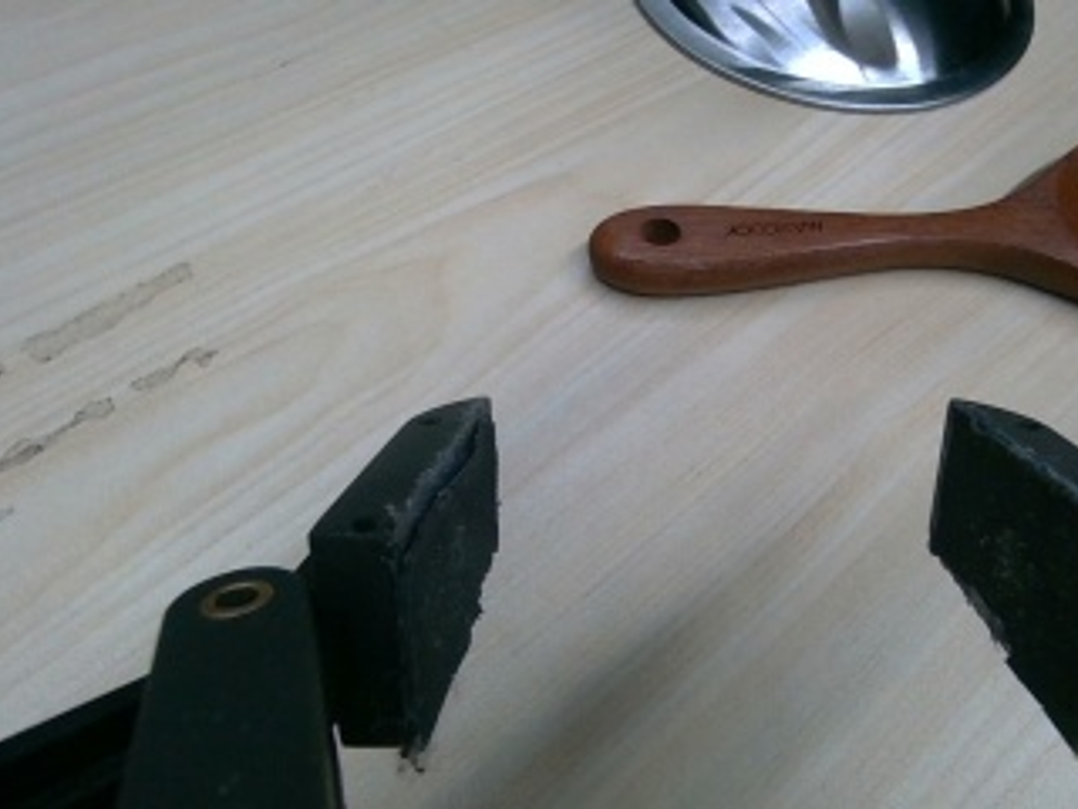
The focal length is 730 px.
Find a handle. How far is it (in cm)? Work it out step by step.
Pixel: (665, 247)
Edge pixels: (591, 251), (1025, 251)
Apparent size = 1025 - 591 = 434 px
True size ≈ 11.2 cm
Distance = focal length * true size / apparent size = 730 * 11.2 / 434 = 18.8 cm
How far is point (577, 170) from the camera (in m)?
0.206
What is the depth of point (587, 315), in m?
0.183
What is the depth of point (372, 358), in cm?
17.2
